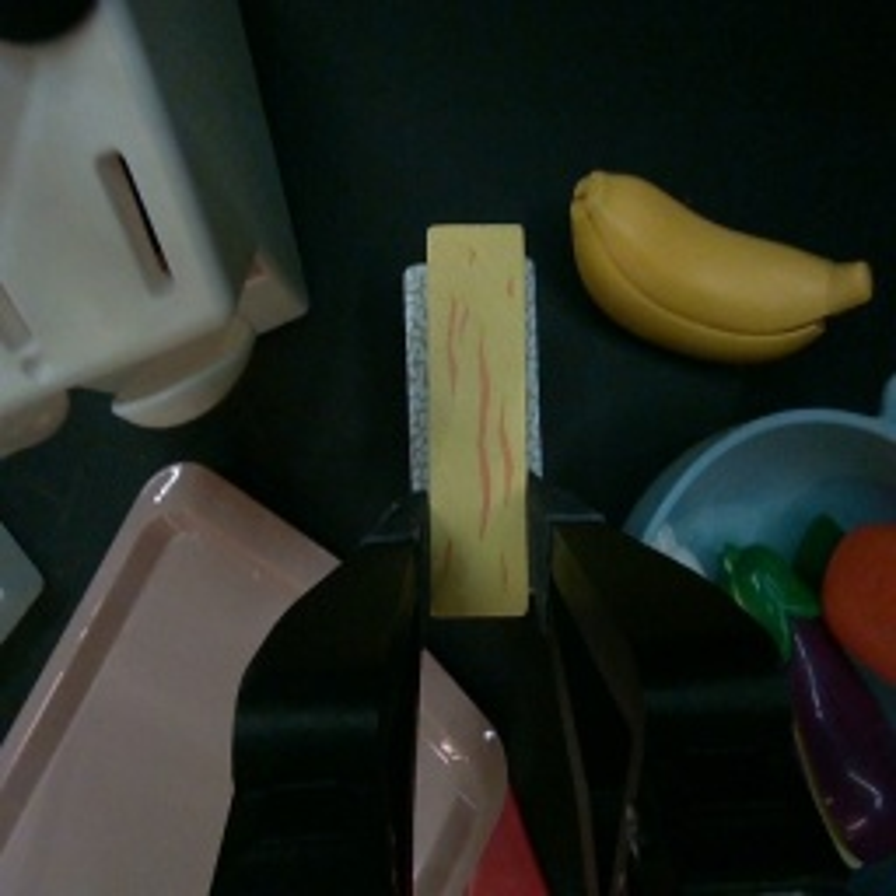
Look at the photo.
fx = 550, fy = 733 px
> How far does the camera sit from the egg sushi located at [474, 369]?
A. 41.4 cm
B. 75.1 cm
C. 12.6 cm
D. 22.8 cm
C.
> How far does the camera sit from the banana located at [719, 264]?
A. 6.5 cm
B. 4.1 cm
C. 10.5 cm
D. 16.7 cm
D.
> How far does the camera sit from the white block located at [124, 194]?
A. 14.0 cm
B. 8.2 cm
B.
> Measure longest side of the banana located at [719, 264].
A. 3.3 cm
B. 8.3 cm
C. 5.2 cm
B.
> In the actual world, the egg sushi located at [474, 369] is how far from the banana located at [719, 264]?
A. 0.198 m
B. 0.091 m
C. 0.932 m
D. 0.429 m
B.
